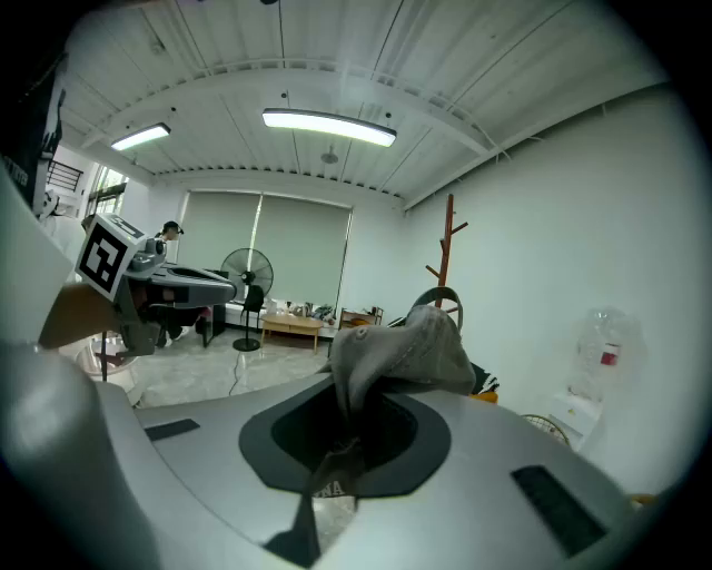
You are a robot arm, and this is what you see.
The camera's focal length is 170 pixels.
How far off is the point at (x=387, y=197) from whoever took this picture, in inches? Close to 112.8 inches.
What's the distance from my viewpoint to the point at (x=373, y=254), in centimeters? It's 301.5 centimeters away.
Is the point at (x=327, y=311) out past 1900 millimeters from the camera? Yes.
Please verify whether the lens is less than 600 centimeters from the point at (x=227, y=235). Yes.
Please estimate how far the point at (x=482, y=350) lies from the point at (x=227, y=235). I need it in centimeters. The distance is about 401.6 centimeters.
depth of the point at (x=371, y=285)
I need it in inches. 119.7 inches or so.
